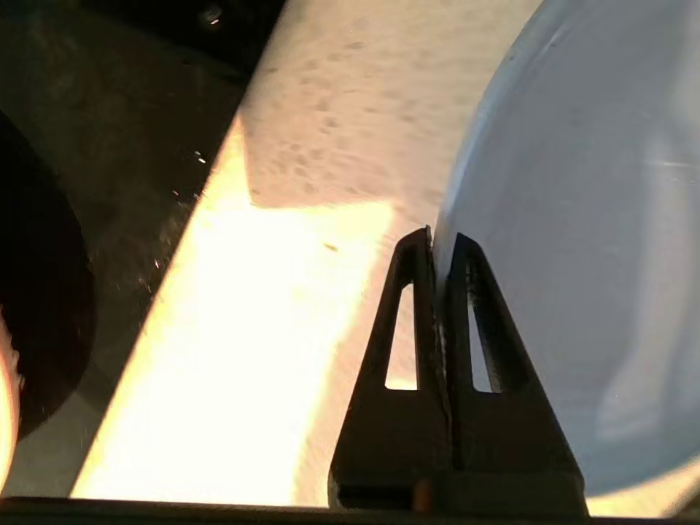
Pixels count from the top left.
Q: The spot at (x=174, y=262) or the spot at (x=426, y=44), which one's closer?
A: the spot at (x=426, y=44)
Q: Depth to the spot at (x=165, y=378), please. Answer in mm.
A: 190 mm
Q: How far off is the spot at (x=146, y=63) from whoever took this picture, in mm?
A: 144 mm
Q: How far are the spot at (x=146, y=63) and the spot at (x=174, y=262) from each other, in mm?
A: 65 mm
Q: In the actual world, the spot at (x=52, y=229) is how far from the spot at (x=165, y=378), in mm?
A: 69 mm
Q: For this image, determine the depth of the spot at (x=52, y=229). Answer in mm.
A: 162 mm
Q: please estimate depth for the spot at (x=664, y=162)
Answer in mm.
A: 161 mm
